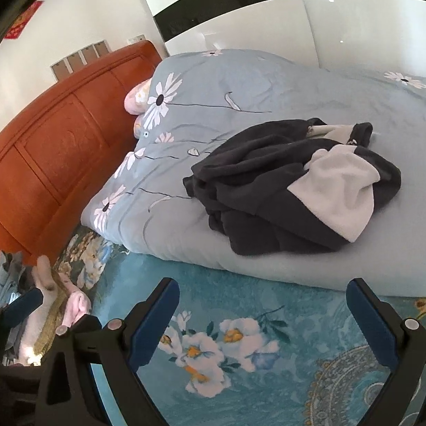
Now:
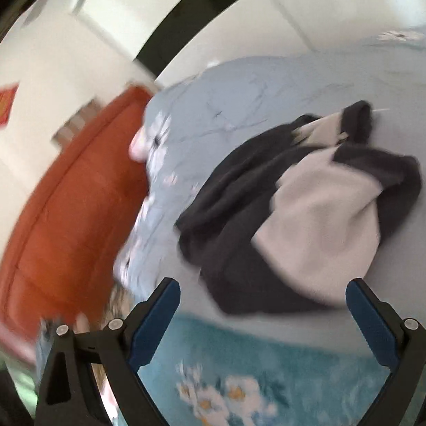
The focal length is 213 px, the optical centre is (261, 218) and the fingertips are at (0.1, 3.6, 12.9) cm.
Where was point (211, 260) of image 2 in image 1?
[245, 199]
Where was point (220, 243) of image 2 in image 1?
[254, 188]
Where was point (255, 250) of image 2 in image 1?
[293, 195]
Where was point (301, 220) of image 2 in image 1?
[334, 181]
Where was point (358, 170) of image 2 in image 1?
[369, 163]
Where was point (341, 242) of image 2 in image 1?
[353, 203]
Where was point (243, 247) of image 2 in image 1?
[279, 193]
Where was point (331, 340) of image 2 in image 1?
[330, 277]
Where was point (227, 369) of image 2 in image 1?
[222, 312]
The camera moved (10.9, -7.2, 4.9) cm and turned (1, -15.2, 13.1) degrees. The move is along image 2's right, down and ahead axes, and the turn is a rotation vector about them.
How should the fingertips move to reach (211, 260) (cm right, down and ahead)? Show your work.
In image 1: (245, 199)
Lens distortion: small
Corrected for the turn = (245, 199) rotated by (-1, 15.2, -13.1) degrees = (298, 200)
Parallax in x = 298 - 211 = 87 px
Pixels from centre = 298 - 261 = 37 px
Depth = (focal length × move right - pixels from centre × move ahead) / parallax = (213 × 10.9 - 37 × 4.9) / 87 = (2321.7 - 181.3) / 87 = 2140.4 / 87 = 24.6 cm
Right of the camera ≈ -6.0 cm
Down from the camera ≈ 4.9 cm
From the fingertips = (right, down, depth) - fingertips = (-6.0, 4.9, 24.6) - (0.1, 3.6, 12.9) = (-6.1, 1.3, 11.7) cm
If I closed now, would that point be between the fingertips? no
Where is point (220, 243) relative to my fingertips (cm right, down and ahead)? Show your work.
In image 1: (254, 188)
Lens distortion: small
Corrected for the turn = (254, 188) rotated by (-1, 15.2, -13.1) degrees = (304, 187)
Parallax in x = 304 - 220 = 84 px
Pixels from centre = 304 - 261 = 43 px
Depth = (focal length × move right - pixels from centre × move ahead) / parallax = (213 × 10.9 - 43 × 4.9) / 84 = (2321.7 - 210.7) / 84 = 2111 / 84 = 25.1 cm
Right of the camera = (x - centre x) × depth / focal length = (220 - 261) × 25.1 / 213 = -4.8 cm
Down from the camera = (y - centre y) × depth / focal length = (243 - 218) × 25.1 / 213 = 2.9 cm
From the fingertips = (right, down, depth) - fingertips = (-4.8, 2.9, 25.1) - (0.1, 3.6, 12.9) = (-4.9, -0.7, 12.2) cm
If I closed now, would that point be between the fingertips? no
